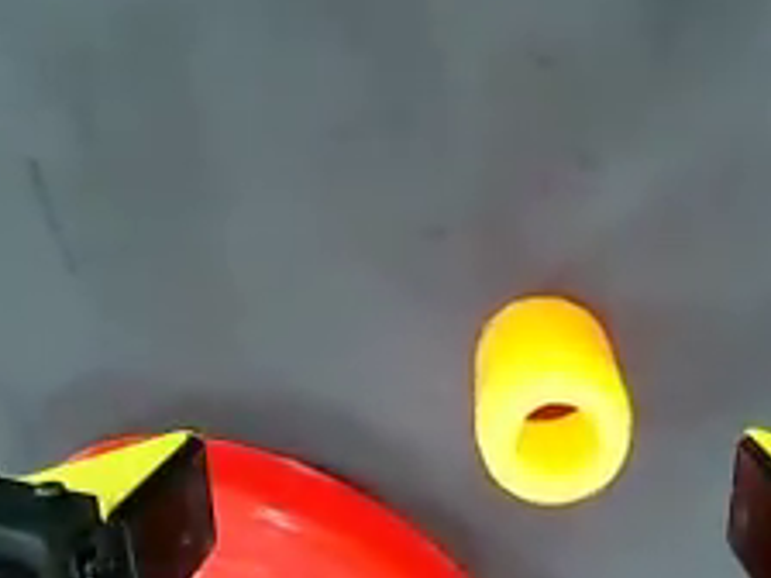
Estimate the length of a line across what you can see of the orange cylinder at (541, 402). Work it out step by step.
True size ≈ 2.7 cm
Edges: (476, 402), (628, 402)
Apparent size = 628 − 476 = 152 px
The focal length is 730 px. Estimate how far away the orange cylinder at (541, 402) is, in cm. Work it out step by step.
Distance from the camera = focal length × true size / apparent size = 730 × 2.7 / 152 = 13.0 cm
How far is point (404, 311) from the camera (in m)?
0.170
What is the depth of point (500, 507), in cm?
17.2
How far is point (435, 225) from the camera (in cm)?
16.8
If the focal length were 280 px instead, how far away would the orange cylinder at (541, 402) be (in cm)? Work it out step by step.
Distance from the camera = focal length × true size / apparent size = 280 × 2.7 / 152 = 5.0 cm
